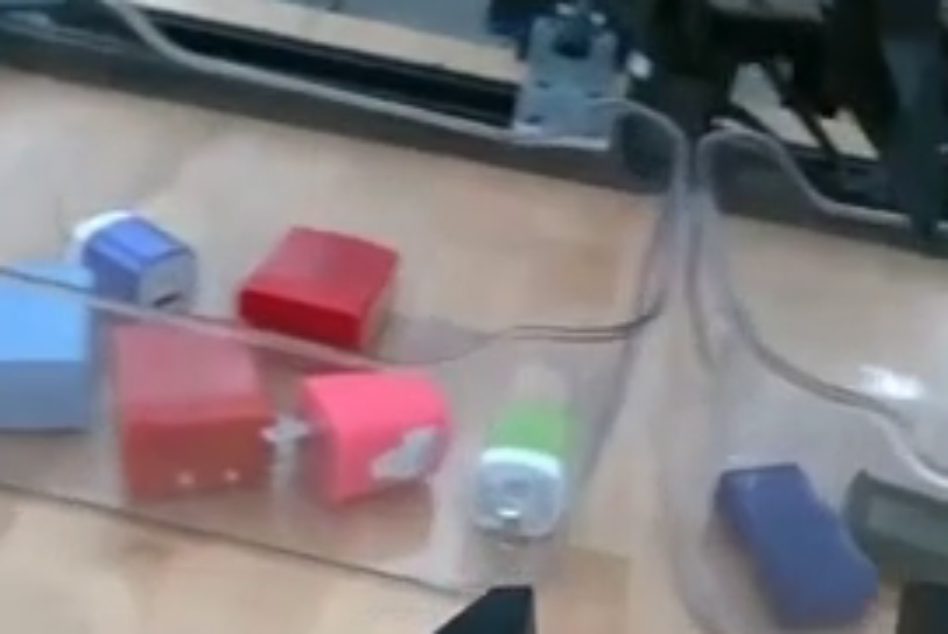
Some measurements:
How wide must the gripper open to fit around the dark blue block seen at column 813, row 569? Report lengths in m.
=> 0.030
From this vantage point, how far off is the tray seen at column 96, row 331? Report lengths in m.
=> 0.296
